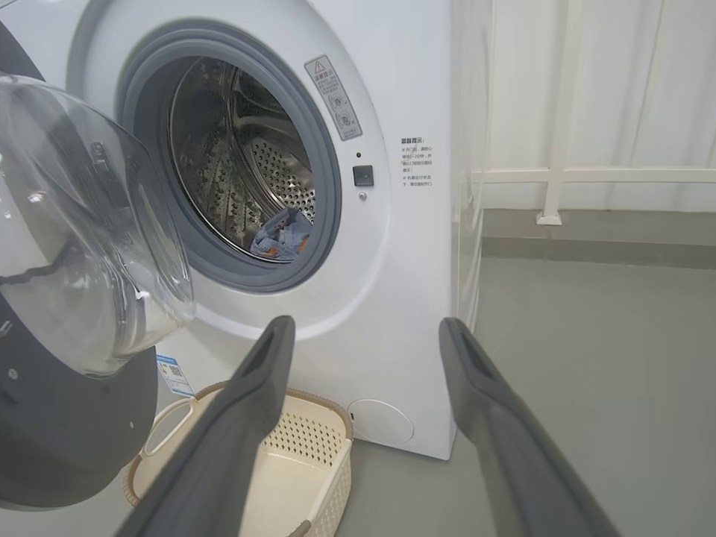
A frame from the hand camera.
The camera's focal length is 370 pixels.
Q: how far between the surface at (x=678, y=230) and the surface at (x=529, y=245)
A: 41.1 centimeters
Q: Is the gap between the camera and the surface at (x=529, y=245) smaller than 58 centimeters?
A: no
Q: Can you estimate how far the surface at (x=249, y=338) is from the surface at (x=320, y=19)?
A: 43.3 centimeters
